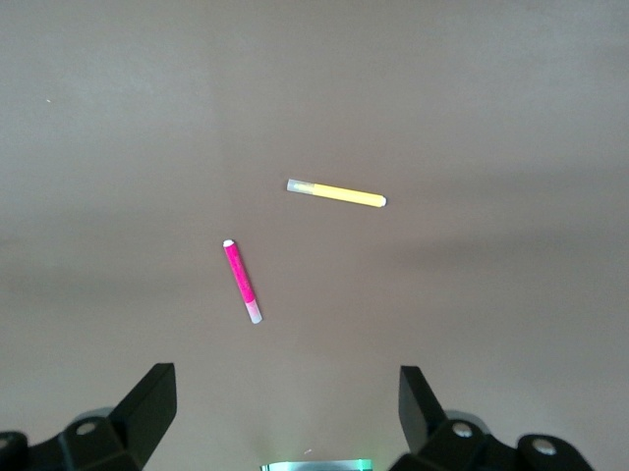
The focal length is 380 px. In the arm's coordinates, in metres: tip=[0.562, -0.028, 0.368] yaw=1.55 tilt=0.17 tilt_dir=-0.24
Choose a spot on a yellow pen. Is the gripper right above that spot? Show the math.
Yellow pen: at (300, 186)
Going straight down, the gripper lands at: (316, 206)
Gap right in the picture ≈ -0.022 m
Gap up in the picture ≈ 0.027 m
Picture right, in the arm's axes = (cos(yaw), sin(yaw)) = (cos(1.55), sin(1.55)) = (0.021, 1.000)
Picture up, in the arm's axes = (-sin(yaw), cos(yaw)) = (-1.000, 0.021)
Move = gap right * picture right + gap up * picture up = -0.022 * (0.021, 1.000) + 0.027 * (-1.000, 0.021) = (-0.027, -0.021) m
Goal = tip + move = (0.562, -0.028) + (-0.027, -0.021) = (0.535, -0.049) m
Length of the move = sqrt((-0.027)^2 + (-0.021)^2) = 0.034 m
Lined up (within 0.02 m)? 0.034 >= 0.02, so no
